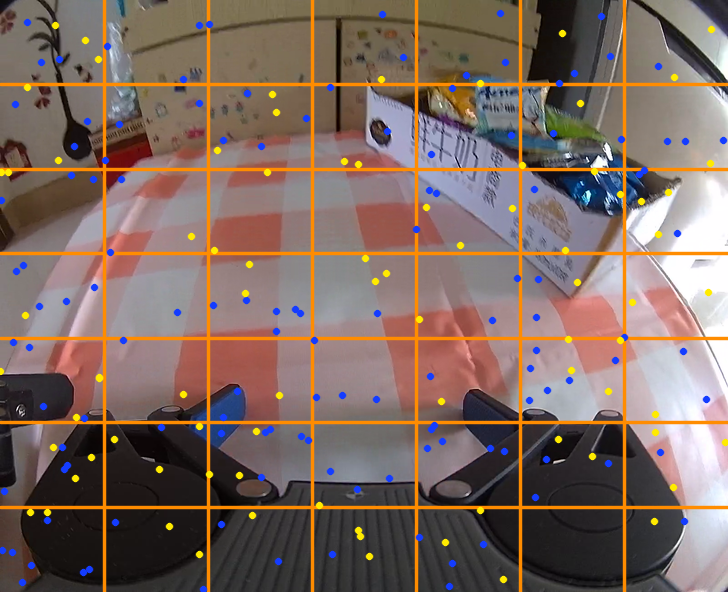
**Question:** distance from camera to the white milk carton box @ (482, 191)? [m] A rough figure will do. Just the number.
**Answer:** 0.23

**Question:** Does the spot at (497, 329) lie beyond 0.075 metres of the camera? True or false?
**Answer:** True.

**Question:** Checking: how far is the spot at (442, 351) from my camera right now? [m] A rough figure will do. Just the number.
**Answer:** 0.17

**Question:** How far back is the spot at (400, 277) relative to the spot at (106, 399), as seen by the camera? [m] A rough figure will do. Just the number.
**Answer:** 0.06

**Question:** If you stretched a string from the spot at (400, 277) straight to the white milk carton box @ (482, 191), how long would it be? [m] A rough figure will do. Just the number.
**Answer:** 0.10

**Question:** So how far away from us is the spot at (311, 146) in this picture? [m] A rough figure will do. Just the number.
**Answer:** 0.35

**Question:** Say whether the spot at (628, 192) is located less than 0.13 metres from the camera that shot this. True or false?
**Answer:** False.

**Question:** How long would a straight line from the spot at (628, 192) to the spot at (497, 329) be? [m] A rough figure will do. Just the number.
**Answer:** 0.16

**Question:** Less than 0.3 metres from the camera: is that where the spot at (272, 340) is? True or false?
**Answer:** True.

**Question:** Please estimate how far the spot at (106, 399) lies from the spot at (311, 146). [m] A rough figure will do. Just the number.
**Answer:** 0.33

